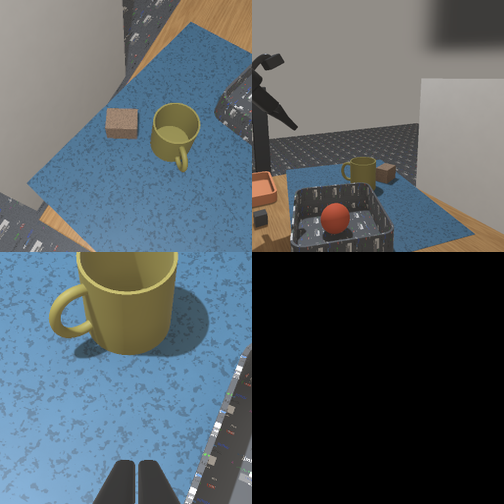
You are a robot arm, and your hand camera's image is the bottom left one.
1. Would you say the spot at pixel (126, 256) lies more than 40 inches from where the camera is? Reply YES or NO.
NO
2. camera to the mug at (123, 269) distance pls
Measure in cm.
45 centimetres
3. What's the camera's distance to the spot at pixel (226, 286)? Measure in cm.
47 centimetres
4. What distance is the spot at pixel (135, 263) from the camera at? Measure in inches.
17 inches
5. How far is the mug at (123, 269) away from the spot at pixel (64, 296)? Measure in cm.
10 centimetres
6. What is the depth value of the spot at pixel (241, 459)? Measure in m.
0.38 metres
